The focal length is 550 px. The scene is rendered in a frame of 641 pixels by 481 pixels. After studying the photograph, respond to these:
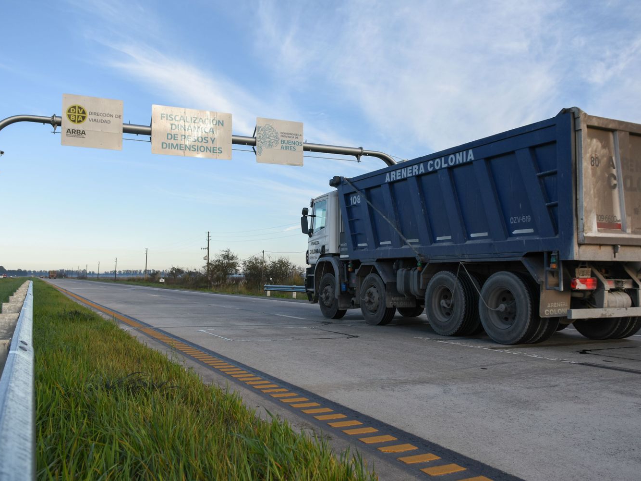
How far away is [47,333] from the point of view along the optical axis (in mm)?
7902

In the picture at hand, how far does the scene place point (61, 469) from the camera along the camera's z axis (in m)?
2.79

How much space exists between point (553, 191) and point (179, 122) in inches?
521

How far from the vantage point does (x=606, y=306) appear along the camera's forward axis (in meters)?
8.08

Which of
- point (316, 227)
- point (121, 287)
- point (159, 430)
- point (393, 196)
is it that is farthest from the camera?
point (121, 287)

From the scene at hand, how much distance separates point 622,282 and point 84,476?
8.12 meters

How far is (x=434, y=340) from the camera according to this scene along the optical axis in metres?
9.57

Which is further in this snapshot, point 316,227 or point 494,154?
point 316,227

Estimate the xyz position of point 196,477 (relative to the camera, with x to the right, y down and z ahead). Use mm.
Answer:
(-606, 1156, 2689)

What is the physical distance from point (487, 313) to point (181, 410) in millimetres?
6453

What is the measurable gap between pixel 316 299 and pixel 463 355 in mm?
7405

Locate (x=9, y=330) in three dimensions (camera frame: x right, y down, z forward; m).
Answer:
(-3.53, 1.03, 6.31)

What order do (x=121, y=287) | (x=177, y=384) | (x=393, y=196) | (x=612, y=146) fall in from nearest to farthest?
1. (x=177, y=384)
2. (x=612, y=146)
3. (x=393, y=196)
4. (x=121, y=287)

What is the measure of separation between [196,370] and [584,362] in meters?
5.01

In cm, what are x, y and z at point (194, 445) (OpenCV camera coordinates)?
(-69, 112, 302)

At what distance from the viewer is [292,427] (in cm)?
420

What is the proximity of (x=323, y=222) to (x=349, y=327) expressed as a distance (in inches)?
146

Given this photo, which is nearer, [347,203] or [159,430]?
[159,430]

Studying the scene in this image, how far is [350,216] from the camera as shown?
13.4 metres

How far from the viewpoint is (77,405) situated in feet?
12.9

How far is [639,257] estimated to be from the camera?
8197 mm

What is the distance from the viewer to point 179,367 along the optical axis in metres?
5.63

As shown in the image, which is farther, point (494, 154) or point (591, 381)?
point (494, 154)
